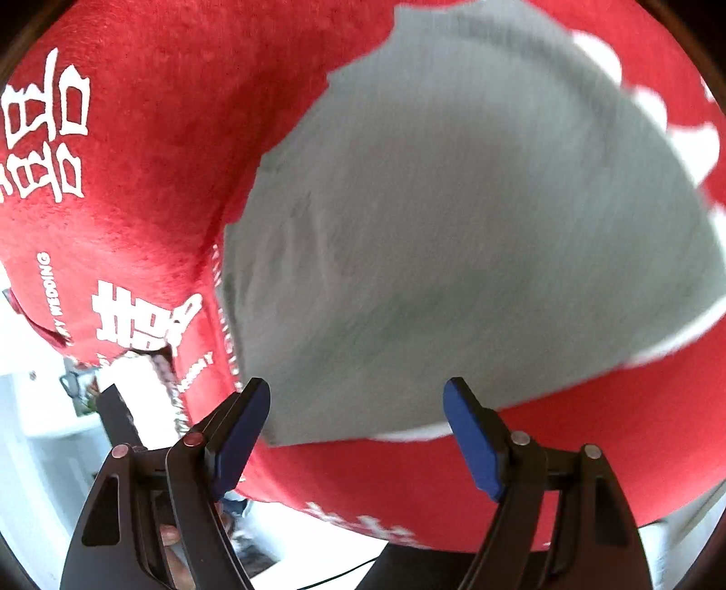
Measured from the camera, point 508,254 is 125mm away.
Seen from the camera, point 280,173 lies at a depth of 253mm.
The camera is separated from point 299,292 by 230mm.
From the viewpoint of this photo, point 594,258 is 96mm away.
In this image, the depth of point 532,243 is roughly 117mm.
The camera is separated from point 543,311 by 116mm.
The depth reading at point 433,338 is 158mm.
